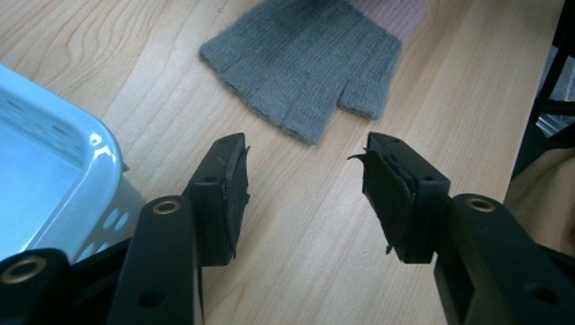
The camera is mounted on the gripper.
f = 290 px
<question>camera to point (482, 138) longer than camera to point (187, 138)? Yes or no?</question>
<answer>yes</answer>
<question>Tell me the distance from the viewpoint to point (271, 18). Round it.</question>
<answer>roughly 20 centimeters</answer>
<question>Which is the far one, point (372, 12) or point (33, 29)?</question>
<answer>point (372, 12)</answer>
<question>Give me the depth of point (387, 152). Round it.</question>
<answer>roughly 9 centimeters</answer>
